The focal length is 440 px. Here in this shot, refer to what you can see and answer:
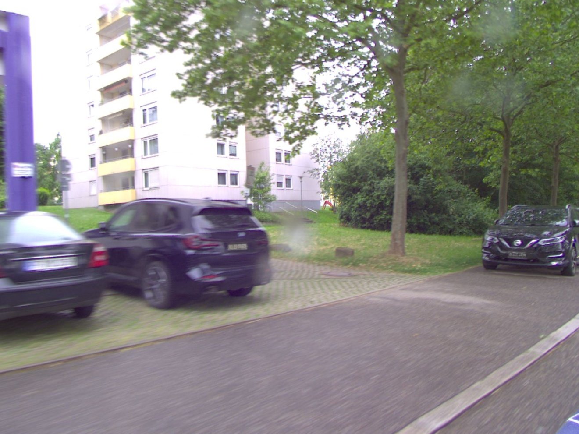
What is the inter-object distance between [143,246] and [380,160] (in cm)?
2304

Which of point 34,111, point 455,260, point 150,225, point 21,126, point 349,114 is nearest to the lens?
point 150,225

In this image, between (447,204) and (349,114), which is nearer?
(349,114)

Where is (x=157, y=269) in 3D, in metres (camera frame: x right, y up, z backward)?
(-2.00, -0.78, -6.43)

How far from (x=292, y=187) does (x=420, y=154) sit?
24393 mm

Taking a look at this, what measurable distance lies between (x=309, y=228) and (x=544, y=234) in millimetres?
14348

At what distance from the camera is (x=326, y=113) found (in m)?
15.5

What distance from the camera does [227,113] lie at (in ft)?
51.3

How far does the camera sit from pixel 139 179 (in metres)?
35.7

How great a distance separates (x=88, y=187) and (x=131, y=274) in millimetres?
40172

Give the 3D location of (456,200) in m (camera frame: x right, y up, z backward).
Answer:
(10.08, 0.98, -28.04)

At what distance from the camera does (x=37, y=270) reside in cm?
448

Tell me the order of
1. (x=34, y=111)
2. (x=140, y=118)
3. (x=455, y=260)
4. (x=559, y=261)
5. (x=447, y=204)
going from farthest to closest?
1. (x=140, y=118)
2. (x=447, y=204)
3. (x=455, y=260)
4. (x=559, y=261)
5. (x=34, y=111)

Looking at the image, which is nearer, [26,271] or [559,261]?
[26,271]

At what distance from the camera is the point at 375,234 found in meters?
20.3

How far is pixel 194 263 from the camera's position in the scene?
601 centimetres

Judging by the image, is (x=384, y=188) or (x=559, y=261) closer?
(x=559, y=261)

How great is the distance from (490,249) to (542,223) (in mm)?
1383

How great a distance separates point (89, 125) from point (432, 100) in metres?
35.8

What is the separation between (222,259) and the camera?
6272mm

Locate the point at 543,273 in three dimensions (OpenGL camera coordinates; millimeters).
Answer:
(5674, -1214, -10716)

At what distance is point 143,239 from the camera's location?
265 inches

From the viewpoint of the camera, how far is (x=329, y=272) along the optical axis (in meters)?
10.7
